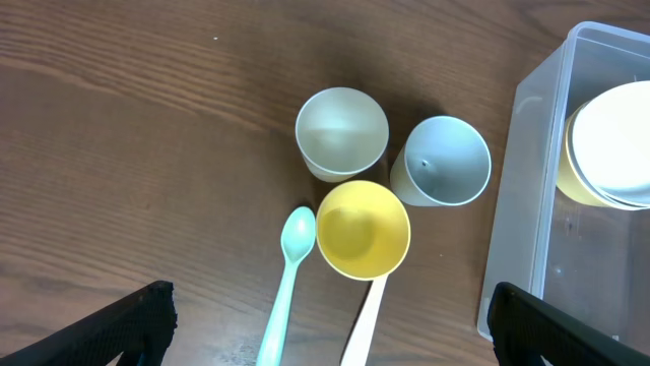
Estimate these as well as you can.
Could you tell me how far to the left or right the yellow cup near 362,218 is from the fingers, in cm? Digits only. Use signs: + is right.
3.6
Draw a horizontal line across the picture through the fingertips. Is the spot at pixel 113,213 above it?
yes
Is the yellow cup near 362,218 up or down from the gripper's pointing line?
down
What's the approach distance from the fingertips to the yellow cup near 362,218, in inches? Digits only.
8.5
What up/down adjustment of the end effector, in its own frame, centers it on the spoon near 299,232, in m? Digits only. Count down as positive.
0.115
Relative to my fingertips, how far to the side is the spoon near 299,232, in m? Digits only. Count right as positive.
-0.027
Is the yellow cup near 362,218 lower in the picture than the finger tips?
no
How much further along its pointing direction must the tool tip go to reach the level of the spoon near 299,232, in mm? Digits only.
202
